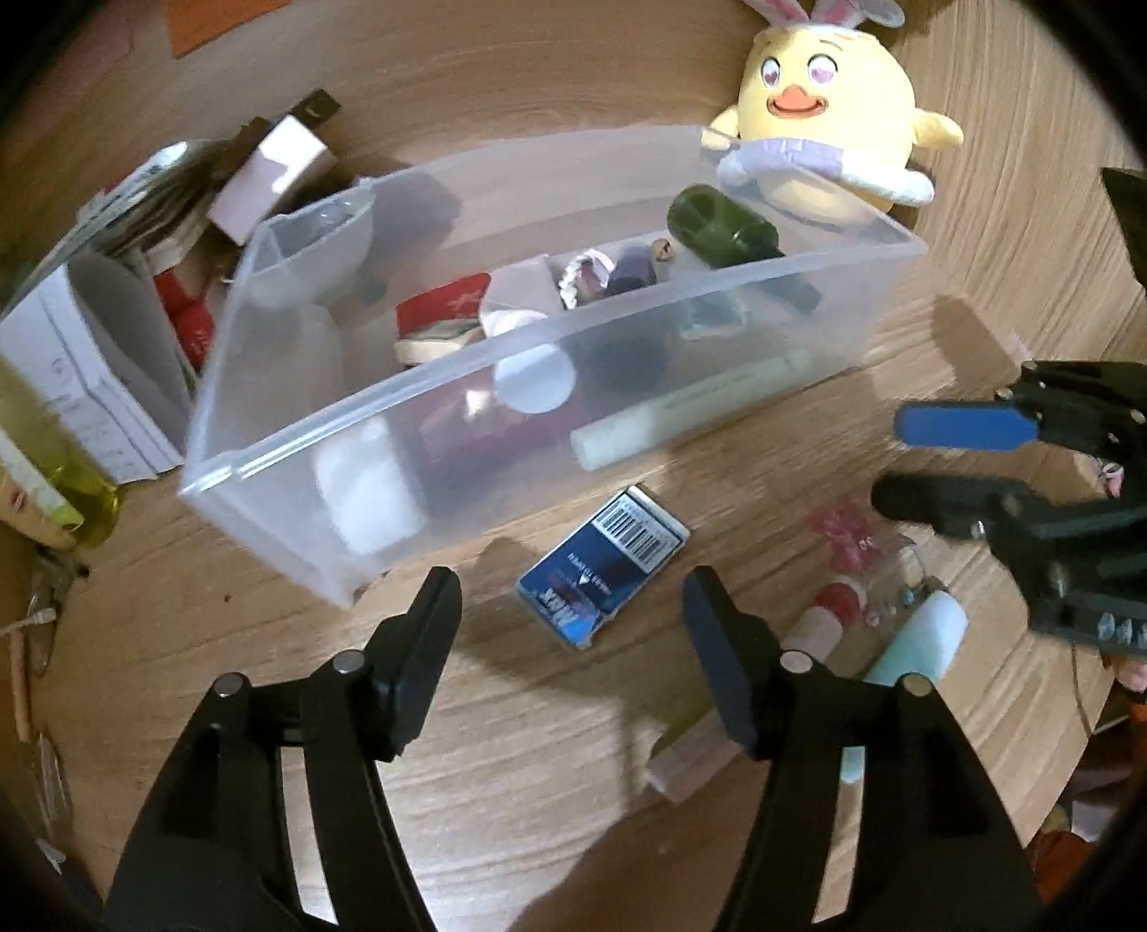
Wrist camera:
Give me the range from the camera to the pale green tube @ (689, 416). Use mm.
Approx. 147 mm.
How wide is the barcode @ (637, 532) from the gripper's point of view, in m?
Approx. 0.015 m.
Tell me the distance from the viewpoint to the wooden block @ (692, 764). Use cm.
Approx. 9.3 cm.
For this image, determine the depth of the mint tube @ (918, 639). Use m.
Approx. 0.097 m.
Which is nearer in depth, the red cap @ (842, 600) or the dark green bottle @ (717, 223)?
The red cap.
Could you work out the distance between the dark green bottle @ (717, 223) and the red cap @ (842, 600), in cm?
Approx. 18.4 cm.
